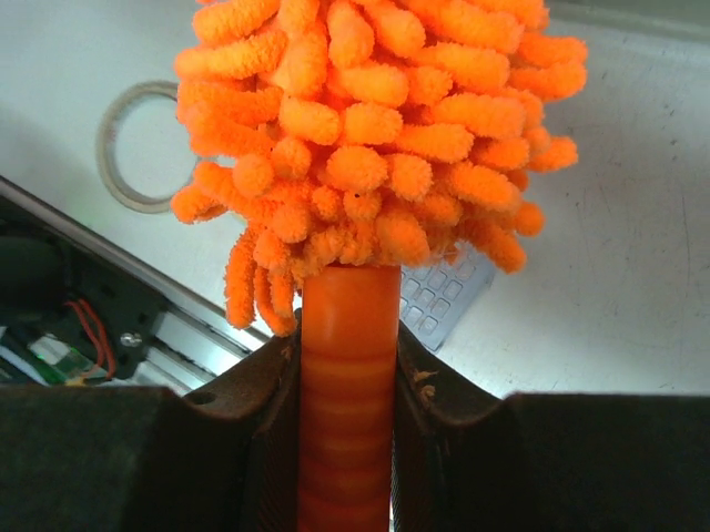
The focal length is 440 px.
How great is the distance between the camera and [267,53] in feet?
0.31

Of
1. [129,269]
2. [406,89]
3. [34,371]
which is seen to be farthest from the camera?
[34,371]

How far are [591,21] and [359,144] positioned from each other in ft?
0.78

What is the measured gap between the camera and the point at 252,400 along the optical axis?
0.08 m

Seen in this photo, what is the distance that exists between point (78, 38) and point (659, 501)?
0.43m

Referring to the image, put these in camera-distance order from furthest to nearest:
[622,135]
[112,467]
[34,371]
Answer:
[34,371]
[622,135]
[112,467]

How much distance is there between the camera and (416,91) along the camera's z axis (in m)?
0.09

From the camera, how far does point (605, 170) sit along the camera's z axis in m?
0.25

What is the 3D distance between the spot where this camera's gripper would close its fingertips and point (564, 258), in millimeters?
170

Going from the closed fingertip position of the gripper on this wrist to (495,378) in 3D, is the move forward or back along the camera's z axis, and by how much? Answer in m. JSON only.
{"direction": "forward", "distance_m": 0.122}

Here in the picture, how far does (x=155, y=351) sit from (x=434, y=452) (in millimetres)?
304

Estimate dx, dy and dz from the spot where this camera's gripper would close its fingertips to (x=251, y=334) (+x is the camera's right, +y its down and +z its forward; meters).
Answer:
(-0.071, 0.027, 0.159)

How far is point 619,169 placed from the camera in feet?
0.83

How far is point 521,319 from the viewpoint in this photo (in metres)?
0.27

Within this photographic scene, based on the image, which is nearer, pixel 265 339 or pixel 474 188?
pixel 474 188

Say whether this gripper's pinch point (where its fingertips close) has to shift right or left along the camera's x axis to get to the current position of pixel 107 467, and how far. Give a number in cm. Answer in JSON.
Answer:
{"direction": "left", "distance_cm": 1.9}

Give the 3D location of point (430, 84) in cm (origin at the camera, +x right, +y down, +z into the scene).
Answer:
(1.6, -3.8, 9.0)

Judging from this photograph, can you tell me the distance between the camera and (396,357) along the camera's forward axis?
115mm

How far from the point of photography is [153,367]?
325 millimetres

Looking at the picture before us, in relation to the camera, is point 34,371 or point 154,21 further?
point 34,371

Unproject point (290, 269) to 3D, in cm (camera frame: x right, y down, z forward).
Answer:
(-1.5, 0.0, 10.5)

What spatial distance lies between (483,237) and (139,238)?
0.954 ft

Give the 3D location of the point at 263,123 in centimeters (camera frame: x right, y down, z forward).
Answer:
(-2.0, -3.3, 9.9)

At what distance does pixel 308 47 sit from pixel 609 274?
0.769 ft

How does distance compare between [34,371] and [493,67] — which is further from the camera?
[34,371]

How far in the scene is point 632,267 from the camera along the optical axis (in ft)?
0.83

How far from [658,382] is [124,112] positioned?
395 mm
